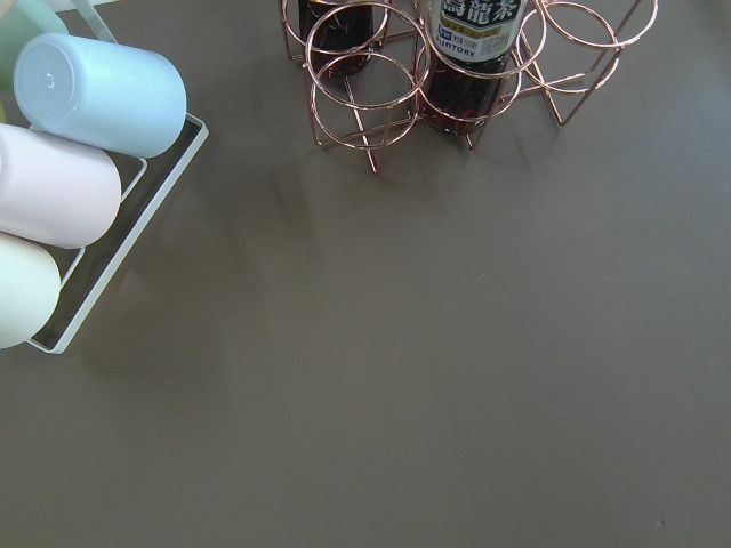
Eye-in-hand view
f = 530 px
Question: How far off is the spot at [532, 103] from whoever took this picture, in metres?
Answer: 0.495 m

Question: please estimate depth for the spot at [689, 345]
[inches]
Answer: 17.6 in

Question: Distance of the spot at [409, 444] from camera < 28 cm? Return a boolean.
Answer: False

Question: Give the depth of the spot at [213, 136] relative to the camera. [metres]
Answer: 0.478 m

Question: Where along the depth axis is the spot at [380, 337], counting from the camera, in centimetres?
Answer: 44.1 cm

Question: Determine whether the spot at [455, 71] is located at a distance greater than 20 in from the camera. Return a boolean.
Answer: False

